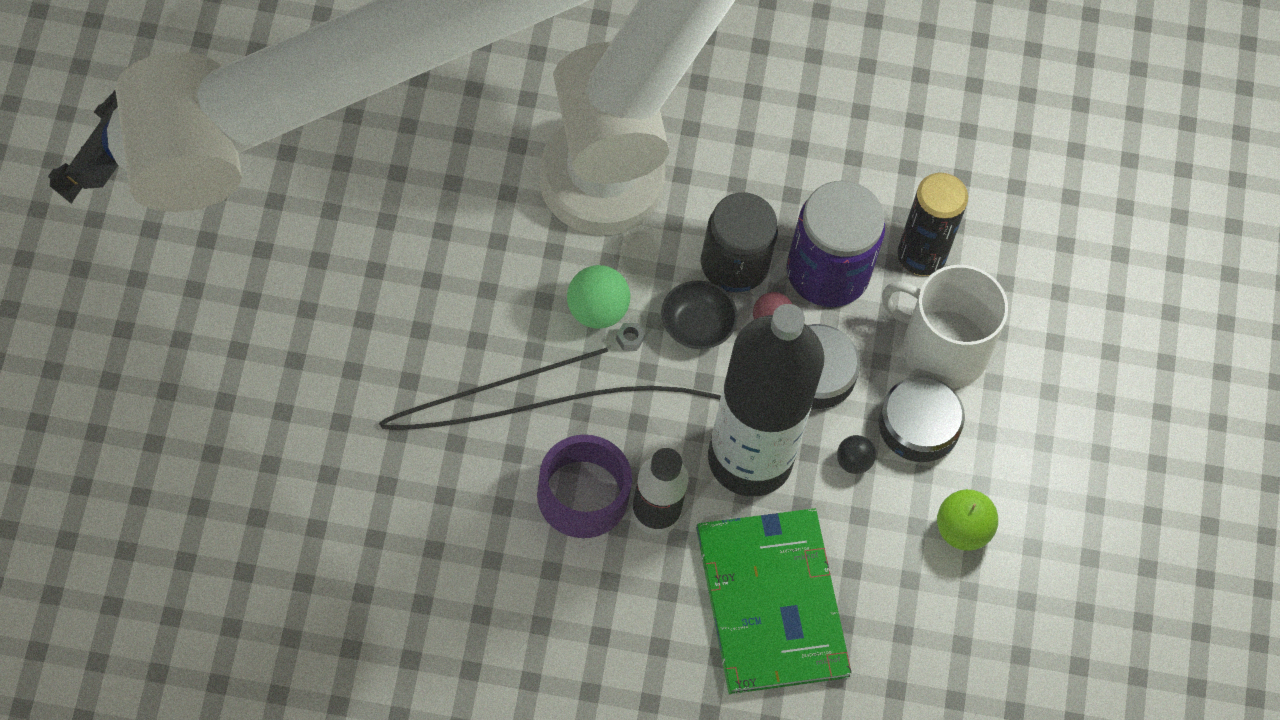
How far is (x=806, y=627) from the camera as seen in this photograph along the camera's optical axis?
2956mm

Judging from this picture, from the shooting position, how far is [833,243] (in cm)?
302.3

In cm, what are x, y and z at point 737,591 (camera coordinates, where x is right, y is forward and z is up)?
(9.7, 296.7, -23.0)

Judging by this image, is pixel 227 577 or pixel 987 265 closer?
pixel 227 577

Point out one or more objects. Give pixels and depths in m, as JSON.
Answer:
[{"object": "bottle", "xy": [660, 492], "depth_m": 2.917}, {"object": "can", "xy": [932, 223], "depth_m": 3.054}]

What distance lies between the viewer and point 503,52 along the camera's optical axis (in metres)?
3.238

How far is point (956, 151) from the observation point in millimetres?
3228

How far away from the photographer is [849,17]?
10.807ft

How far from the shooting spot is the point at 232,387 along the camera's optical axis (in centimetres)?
303.4

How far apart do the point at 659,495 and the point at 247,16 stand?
0.740 meters

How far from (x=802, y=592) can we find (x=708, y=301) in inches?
13.28

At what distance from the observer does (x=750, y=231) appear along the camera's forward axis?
120.23 inches

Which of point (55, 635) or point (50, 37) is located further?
point (50, 37)

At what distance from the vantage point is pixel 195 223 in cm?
311.4

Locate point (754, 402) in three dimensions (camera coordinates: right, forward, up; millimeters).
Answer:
(109, 2842, -40)

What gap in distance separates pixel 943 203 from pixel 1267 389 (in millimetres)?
406

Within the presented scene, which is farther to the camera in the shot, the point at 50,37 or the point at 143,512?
the point at 50,37

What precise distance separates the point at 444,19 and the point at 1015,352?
78.1 cm
